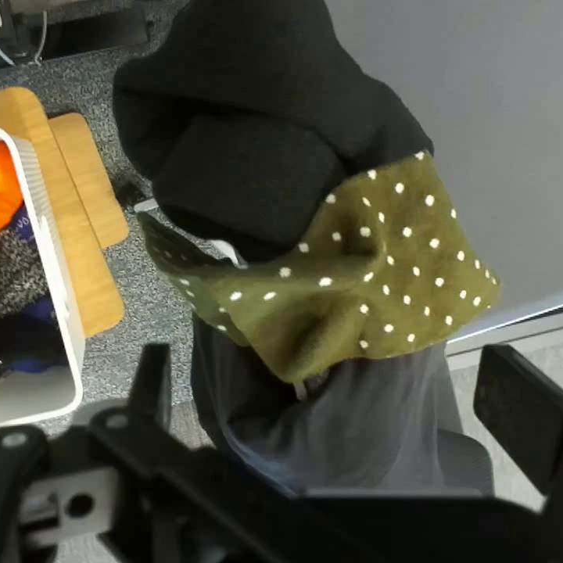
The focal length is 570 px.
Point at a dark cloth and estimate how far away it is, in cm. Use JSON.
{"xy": [256, 118], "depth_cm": 21.6}
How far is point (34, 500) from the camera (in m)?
0.10
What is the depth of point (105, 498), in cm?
11.4
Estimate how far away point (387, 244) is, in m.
0.23
